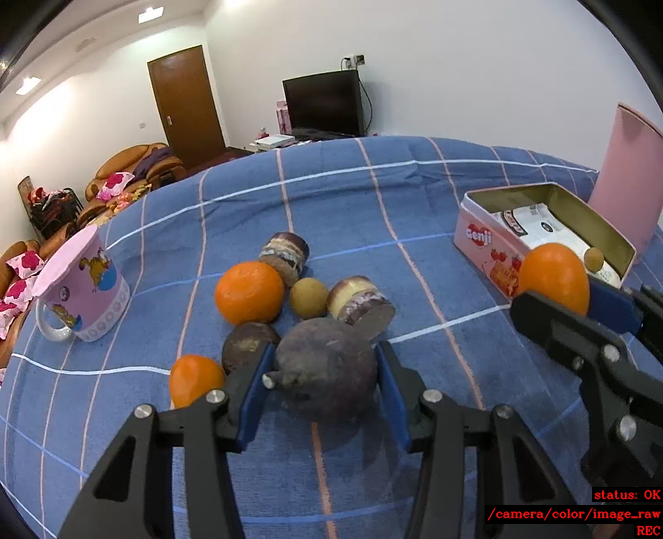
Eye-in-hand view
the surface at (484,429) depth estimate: 6.0 centimetres
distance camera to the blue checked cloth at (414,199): 23.5 centimetres
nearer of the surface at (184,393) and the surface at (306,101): The surface at (184,393)
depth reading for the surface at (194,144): 321.4 centimetres
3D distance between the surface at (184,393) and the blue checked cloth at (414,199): 25.1 centimetres
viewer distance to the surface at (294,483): 9.5 centimetres
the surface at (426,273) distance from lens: 18.4 centimetres
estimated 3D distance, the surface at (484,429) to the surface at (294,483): 9.0 centimetres
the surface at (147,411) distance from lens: 6.2 centimetres
